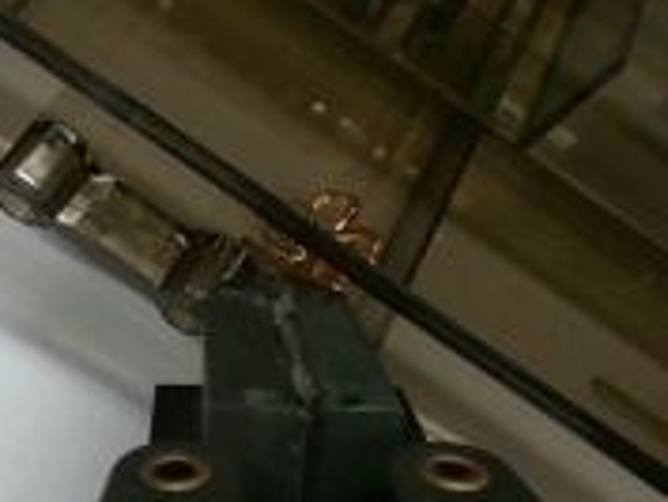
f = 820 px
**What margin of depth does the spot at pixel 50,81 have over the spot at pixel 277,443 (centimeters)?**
Around 5.3cm

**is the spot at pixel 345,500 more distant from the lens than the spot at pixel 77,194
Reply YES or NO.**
NO

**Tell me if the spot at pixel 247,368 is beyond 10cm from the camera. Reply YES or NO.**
NO

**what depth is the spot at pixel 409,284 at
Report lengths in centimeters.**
Around 13.6cm

